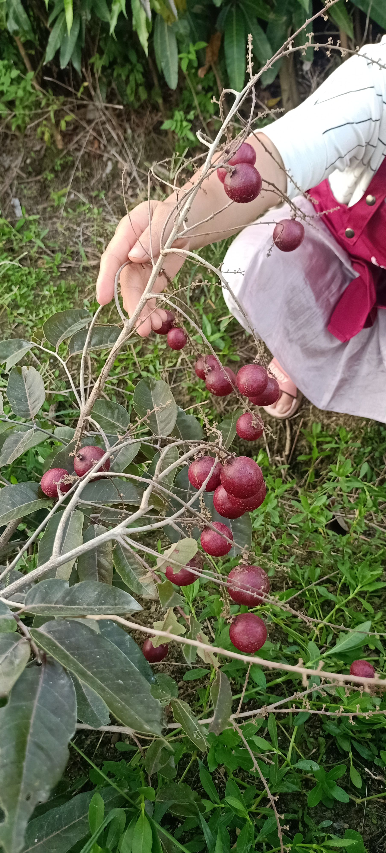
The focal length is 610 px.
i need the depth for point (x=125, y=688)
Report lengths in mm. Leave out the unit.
432

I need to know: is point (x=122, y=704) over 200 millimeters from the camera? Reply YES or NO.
YES.

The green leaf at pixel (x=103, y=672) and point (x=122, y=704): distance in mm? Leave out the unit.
26

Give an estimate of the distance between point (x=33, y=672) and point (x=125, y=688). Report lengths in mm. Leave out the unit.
67

